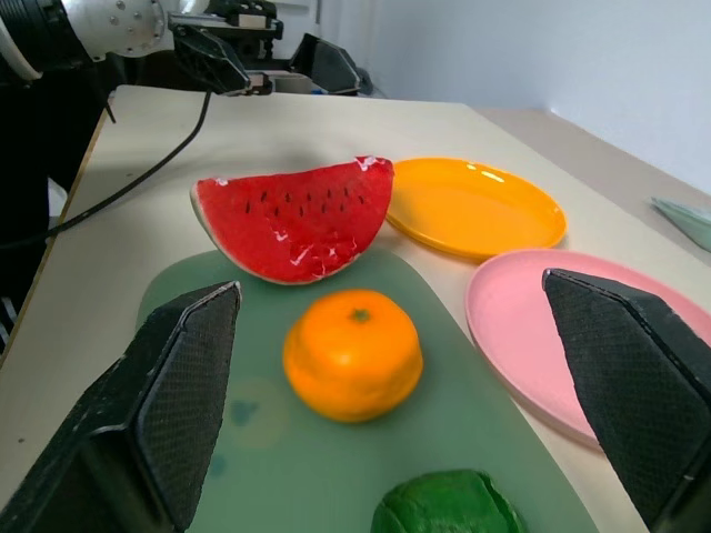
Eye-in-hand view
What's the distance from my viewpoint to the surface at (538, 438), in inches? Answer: 9.7 inches or so.
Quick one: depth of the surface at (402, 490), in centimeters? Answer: Its depth is about 17.7 centimeters.
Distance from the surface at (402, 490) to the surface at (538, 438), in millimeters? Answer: My estimate is 109 millimeters.
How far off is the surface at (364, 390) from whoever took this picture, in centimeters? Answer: 21.2 centimeters, roughly.
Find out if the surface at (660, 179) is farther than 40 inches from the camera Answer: Nope.
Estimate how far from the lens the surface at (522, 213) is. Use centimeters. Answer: Roughly 47.0 centimeters.
